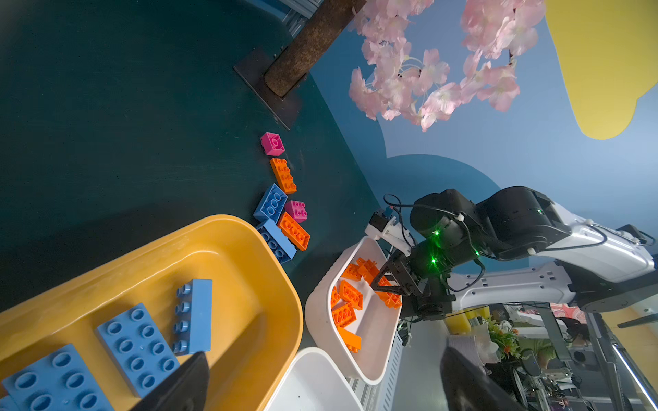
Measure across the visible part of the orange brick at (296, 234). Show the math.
Actual size ≈ 6.6 cm
Opposite edges: (280, 218), (307, 245)
Size in pixels = √((307 − 280)² + (245 − 218)²) = 38 px
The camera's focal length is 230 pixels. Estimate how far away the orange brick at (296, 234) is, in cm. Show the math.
Depth = focal length × actual size ÷ size in pixels = 230 × 6.6 ÷ 38 = 39.9 cm
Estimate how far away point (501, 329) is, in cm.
87.4
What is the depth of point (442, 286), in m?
0.468
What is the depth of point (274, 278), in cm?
27.7
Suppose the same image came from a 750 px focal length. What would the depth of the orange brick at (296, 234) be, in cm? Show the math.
Depth = focal length × actual size ÷ size in pixels = 750 × 6.6 ÷ 38 = 130.3 cm
